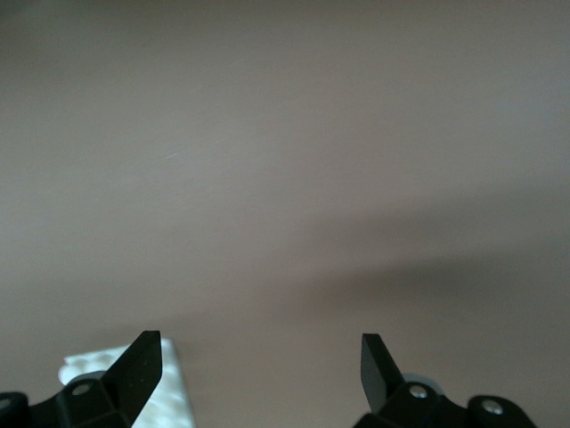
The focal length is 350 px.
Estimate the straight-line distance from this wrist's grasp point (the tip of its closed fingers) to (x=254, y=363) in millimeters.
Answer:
236

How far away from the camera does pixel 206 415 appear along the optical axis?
386 millimetres

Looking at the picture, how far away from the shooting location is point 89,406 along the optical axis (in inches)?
3.87

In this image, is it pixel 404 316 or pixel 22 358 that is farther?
pixel 22 358

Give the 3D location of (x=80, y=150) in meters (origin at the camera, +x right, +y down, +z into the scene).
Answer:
(-0.229, -0.072, 0.378)

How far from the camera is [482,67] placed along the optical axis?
32.8 centimetres

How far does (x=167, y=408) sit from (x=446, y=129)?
0.419 m

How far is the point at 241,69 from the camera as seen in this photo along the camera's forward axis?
35.3 centimetres

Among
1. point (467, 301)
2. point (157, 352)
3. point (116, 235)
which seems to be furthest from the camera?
point (116, 235)

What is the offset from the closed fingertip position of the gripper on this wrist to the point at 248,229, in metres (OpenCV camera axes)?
(-0.031, -0.045, 0.201)

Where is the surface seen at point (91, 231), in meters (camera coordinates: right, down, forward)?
(-0.220, 0.018, 0.384)

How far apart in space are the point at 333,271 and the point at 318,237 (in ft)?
0.127

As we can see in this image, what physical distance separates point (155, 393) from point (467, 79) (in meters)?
0.462

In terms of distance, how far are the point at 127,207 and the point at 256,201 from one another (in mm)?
143

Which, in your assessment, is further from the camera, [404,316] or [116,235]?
[116,235]

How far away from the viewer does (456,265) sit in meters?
0.345

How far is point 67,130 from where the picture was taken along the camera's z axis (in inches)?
14.90

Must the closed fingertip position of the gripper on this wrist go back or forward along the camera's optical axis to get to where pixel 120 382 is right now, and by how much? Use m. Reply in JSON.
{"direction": "back", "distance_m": 0.050}

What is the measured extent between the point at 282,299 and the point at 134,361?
0.251 m

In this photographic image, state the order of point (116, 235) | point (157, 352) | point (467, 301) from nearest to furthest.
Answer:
1. point (157, 352)
2. point (467, 301)
3. point (116, 235)

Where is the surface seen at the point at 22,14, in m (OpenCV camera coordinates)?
(-0.289, -0.219, 0.374)

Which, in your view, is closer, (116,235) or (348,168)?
(348,168)

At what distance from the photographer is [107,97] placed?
0.371m

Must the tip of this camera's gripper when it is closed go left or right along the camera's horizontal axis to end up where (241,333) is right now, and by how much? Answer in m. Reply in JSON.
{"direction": "left", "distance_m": 0.039}

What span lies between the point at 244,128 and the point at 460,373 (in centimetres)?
33.7

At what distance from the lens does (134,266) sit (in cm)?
38.1

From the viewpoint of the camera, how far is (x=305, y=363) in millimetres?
369
